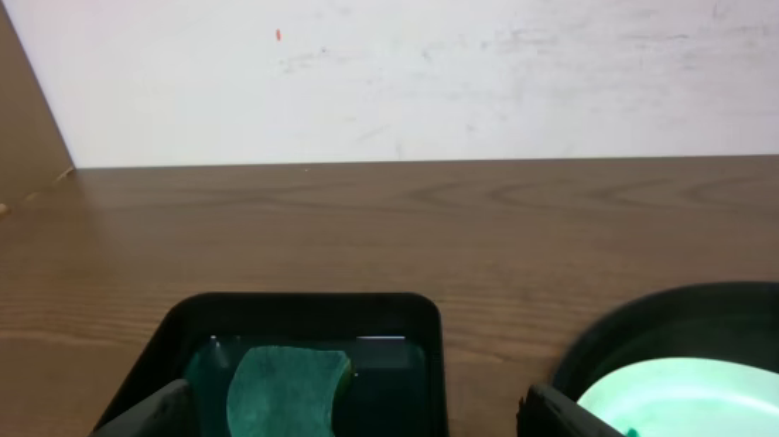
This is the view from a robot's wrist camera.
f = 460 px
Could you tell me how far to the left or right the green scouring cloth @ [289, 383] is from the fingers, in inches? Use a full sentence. With respect to the gripper tips, the lateral displacement of the green scouring cloth is 1.6 inches to the left.
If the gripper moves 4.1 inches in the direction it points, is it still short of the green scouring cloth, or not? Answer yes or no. Yes.
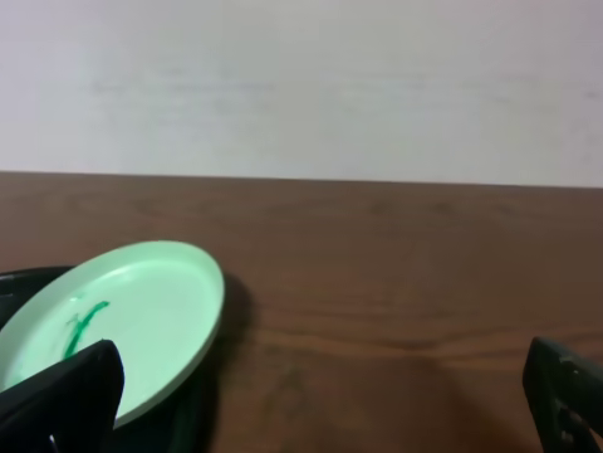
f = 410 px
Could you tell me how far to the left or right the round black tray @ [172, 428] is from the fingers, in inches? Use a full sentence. With respect to the gripper tips, the lateral displacement of the round black tray is 3.7 inches to the left.
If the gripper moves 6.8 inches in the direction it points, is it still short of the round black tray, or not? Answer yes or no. No.
